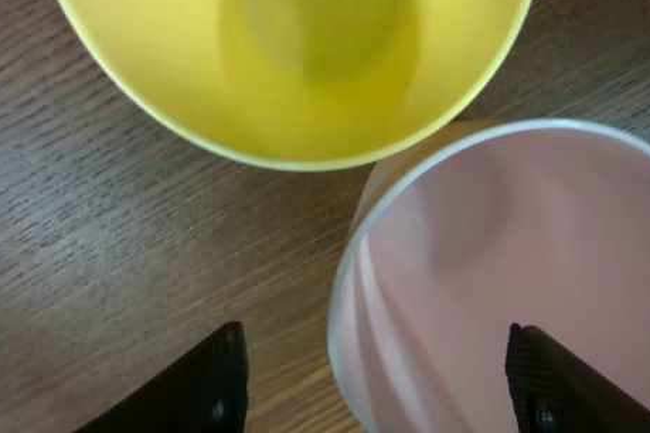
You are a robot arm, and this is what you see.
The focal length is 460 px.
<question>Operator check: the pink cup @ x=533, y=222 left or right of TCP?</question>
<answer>Right, I think.</answer>
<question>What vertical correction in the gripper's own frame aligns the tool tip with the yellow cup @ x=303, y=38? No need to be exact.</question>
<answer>Go 5cm up.</answer>
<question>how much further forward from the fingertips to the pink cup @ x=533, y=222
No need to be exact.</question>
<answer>About 7cm.</answer>
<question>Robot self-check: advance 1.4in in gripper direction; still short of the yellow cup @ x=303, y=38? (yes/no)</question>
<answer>yes</answer>
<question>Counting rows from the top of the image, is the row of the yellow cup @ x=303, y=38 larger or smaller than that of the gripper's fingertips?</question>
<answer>The row number is smaller for the yellow cup @ x=303, y=38.</answer>
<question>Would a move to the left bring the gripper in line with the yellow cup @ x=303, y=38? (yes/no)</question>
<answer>yes</answer>
